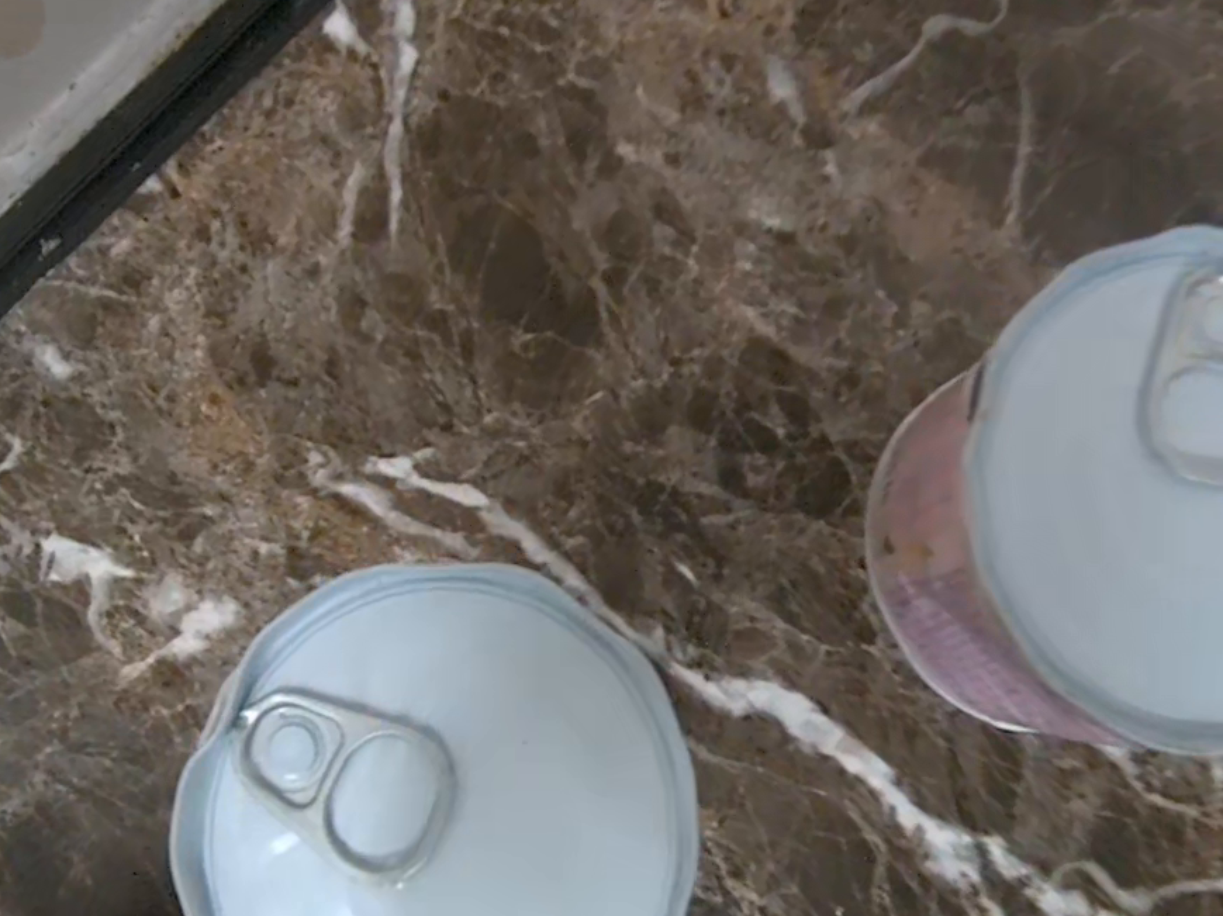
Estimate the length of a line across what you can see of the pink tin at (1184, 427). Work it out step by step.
Physical size ≈ 7.4 cm
Edges: (1144, 745), (1210, 227)
Apparent size = √((1210 − 1144)² + (745 − 227)²) = 522 px
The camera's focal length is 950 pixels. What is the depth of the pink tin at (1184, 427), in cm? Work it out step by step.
Depth = focal length × physical size ÷ apparent size = 950 × 7.4 ÷ 522 = 13.5 cm
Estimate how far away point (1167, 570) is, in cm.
14.1
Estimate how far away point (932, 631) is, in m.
0.174
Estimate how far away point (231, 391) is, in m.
0.205
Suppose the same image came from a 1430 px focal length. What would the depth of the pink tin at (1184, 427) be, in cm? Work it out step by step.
Depth = focal length × physical size ÷ apparent size = 1430 × 7.4 ÷ 522 = 20.3 cm
